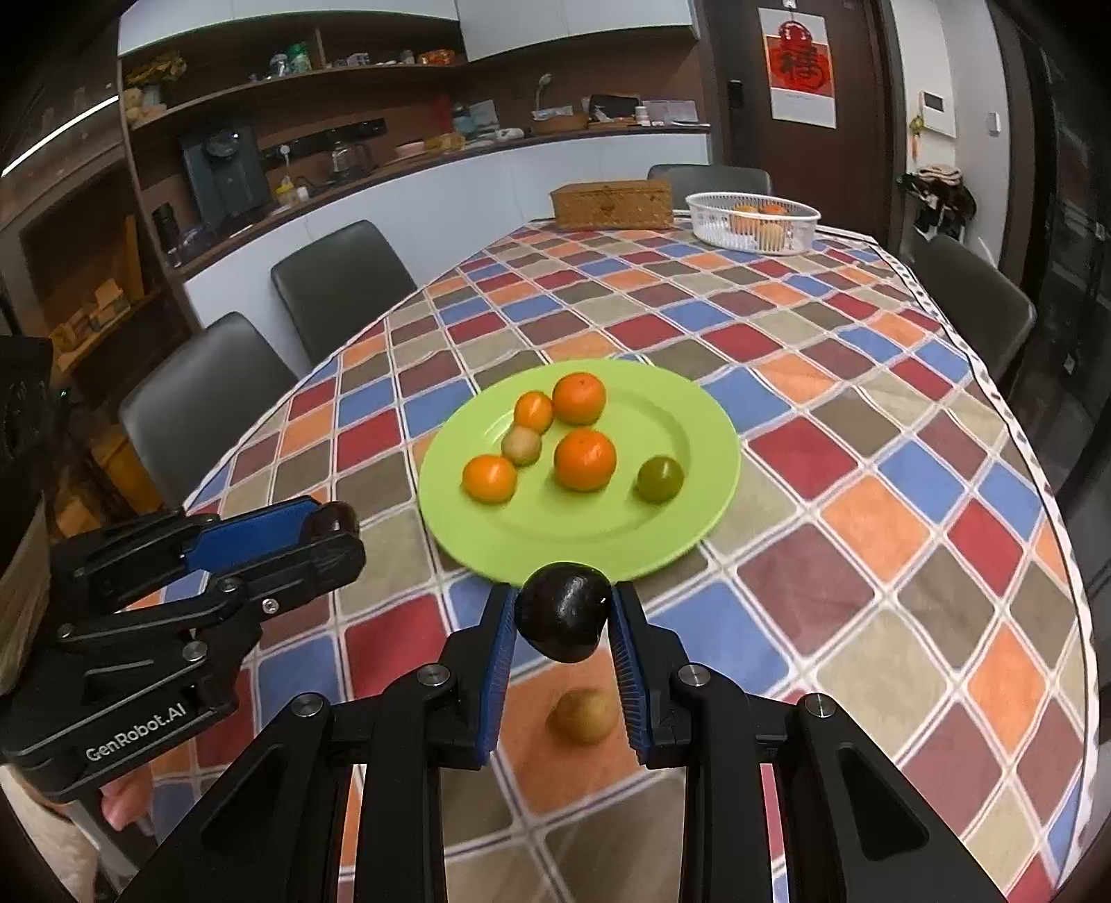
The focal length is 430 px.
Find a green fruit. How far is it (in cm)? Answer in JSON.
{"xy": [660, 478], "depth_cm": 25.1}
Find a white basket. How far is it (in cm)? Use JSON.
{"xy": [754, 219], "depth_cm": 56.1}
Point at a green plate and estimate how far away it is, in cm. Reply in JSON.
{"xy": [702, 445], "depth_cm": 27.8}
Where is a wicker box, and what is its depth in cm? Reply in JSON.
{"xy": [613, 204], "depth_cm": 75.3}
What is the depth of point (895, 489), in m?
0.241
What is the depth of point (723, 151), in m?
1.465
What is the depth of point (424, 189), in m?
1.196
